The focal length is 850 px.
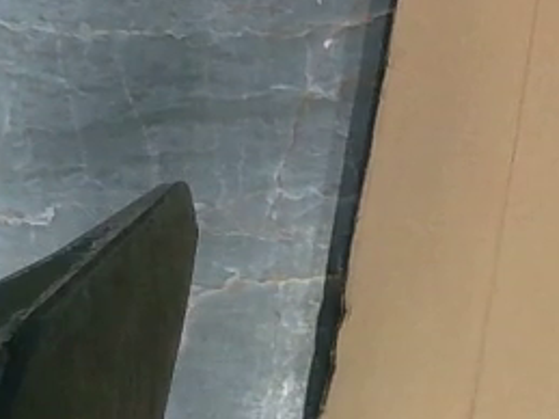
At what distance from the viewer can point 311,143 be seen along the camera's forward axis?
0.278 meters

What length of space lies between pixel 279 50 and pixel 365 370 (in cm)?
11.0

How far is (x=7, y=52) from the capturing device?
252mm

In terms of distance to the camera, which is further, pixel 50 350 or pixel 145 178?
pixel 145 178

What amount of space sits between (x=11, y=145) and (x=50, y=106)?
1.5 cm

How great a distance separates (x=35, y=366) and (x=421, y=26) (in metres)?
0.218

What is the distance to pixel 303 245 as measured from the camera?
0.281 meters

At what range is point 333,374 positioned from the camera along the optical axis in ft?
0.944

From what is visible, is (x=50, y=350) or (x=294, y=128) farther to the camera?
(x=294, y=128)

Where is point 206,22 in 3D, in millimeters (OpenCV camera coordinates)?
(-23, -59, 265)

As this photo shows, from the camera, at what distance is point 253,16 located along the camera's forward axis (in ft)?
0.880

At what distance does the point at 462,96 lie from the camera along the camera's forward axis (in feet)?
0.950

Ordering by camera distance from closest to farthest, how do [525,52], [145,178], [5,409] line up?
1. [5,409]
2. [145,178]
3. [525,52]

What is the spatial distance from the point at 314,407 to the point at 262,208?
6.8 cm

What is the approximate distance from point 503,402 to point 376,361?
0.174ft

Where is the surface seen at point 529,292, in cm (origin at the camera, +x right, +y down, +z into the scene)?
(9.1, 3.0, 30.4)

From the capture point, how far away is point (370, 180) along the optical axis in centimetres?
28.4

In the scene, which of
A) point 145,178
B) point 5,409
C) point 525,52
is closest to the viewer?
point 5,409

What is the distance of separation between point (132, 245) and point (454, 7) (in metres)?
0.198

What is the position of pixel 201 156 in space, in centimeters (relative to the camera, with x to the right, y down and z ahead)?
(-2.4, -1.7, 26.9)

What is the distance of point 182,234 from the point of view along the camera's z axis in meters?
0.147

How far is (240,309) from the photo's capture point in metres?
0.277

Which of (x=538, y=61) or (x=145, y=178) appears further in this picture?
(x=538, y=61)
